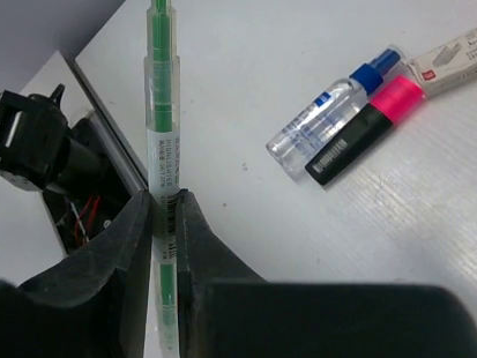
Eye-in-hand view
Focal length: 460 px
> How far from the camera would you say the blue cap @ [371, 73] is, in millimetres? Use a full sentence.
The blue cap @ [371, 73] sits 360mm from the camera.
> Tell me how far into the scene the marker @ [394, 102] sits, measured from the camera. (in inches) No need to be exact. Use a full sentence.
The distance between the lens and the marker @ [394, 102] is 14in.
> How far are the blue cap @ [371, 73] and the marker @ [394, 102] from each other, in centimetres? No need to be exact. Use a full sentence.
The Euclidean distance from the blue cap @ [371, 73] to the marker @ [394, 102] measures 3cm.
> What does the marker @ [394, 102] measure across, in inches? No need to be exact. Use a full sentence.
To fit around the marker @ [394, 102], the fingers should spread 1in.
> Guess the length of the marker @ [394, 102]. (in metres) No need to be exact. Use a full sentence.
Judging from the image, the marker @ [394, 102] is about 0.10m long.
